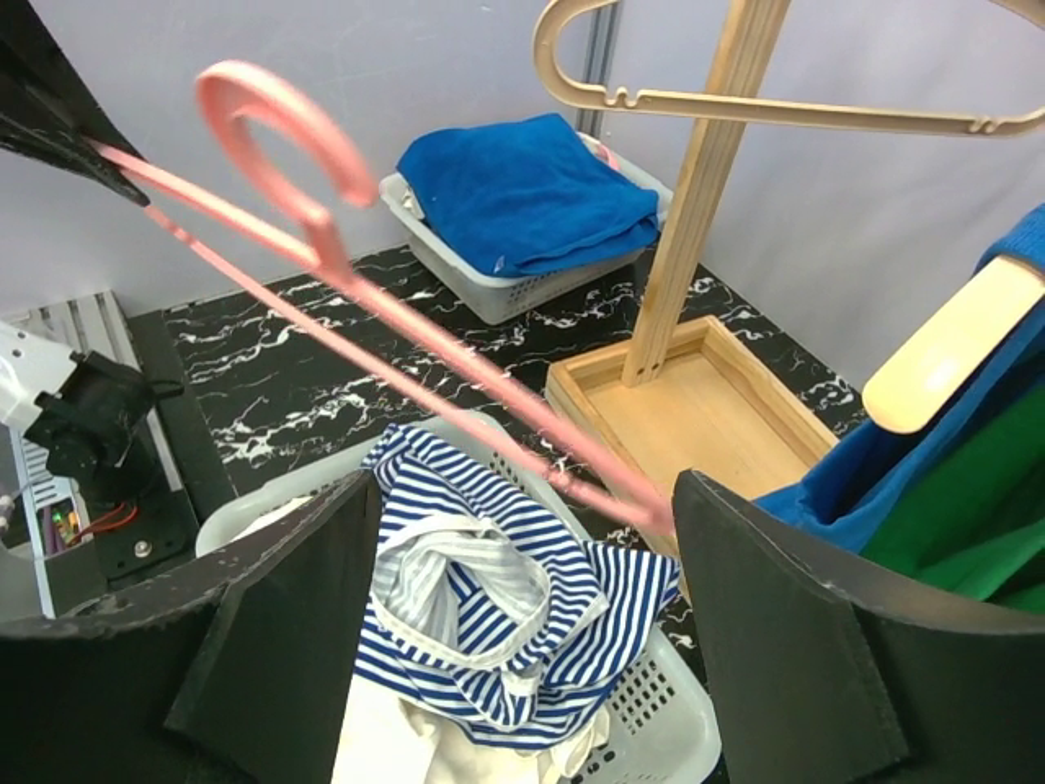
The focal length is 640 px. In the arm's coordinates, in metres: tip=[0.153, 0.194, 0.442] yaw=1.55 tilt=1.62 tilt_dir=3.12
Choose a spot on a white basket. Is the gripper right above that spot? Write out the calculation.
White basket: pixel (662, 714)
Going straight down, the gripper lands: below the image
Offset right in the image ≈ 0.131 m
Offset up in the image ≈ 0.061 m
Image right, in the arm's axes = (cos(yaw), sin(yaw)) = (cos(1.55), sin(1.55)) = (0.021, 1.000)
Image up, in the arm's axes = (-sin(yaw), cos(yaw)) = (-1.000, 0.021)
Move = offset right · image right + offset up · image up = 0.131 · (0.021, 1.000) + 0.061 · (-1.000, 0.021) = (-0.058, 0.132) m
Target = tip + move = (0.153, 0.194) + (-0.058, 0.132) = (0.095, 0.326) m
Length of the move = √((-0.058)² + 0.132²) = 0.144 m
Lined up (within 0.02 m)? 0.144 ≥ 0.02, so no
